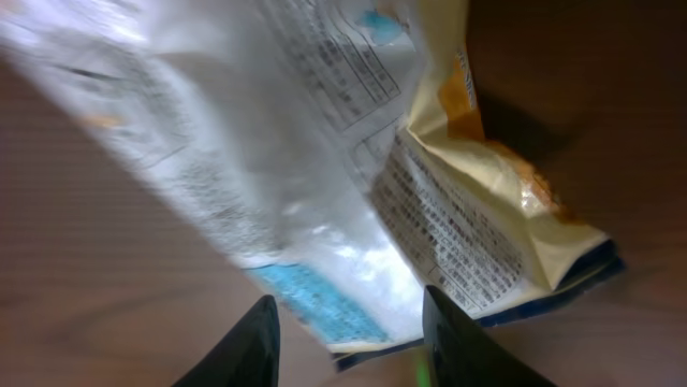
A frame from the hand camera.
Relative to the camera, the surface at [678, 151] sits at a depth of 16.0 centimeters.
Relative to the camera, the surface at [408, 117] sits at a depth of 10.9 centimeters.
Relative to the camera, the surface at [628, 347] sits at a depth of 27.3 centimeters.
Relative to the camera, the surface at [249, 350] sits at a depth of 6.8 centimeters.
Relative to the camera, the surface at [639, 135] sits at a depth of 15.3 centimeters.
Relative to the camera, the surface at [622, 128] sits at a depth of 15.0 centimeters.
